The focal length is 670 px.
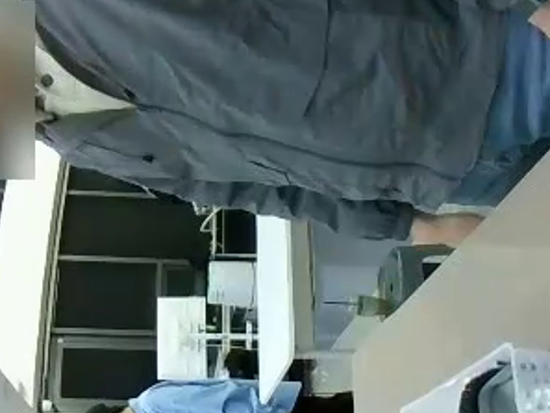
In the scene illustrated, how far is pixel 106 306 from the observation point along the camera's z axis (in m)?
5.489

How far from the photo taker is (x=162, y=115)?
2.460 ft

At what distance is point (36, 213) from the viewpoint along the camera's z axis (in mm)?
5407

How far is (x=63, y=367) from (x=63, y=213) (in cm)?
132.4

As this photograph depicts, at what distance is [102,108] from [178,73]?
12.4cm

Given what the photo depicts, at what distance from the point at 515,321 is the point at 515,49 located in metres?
0.297

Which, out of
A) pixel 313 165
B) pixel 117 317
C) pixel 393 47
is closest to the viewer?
pixel 393 47

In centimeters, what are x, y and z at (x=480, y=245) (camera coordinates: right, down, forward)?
(23.6, 4.2, 74.9)

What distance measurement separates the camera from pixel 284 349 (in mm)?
2123

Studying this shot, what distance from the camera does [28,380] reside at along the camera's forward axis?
4892 mm

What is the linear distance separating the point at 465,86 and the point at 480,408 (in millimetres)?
353

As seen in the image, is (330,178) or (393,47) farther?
(330,178)

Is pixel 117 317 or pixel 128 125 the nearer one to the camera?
pixel 128 125

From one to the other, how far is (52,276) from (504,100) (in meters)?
5.277

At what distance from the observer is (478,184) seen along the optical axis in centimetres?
81.7

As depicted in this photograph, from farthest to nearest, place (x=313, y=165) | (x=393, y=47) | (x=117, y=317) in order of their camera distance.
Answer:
(x=117, y=317) → (x=313, y=165) → (x=393, y=47)

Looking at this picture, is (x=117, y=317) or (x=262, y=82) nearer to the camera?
(x=262, y=82)

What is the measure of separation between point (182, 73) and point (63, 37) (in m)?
0.138

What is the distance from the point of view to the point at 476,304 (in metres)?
0.743

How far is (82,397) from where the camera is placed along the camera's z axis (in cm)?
523.3

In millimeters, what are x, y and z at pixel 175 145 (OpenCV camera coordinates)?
(-119, -74, 793)

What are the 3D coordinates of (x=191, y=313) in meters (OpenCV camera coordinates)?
(-0.579, 0.728, 4.561)

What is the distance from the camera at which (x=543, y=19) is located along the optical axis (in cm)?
60.7
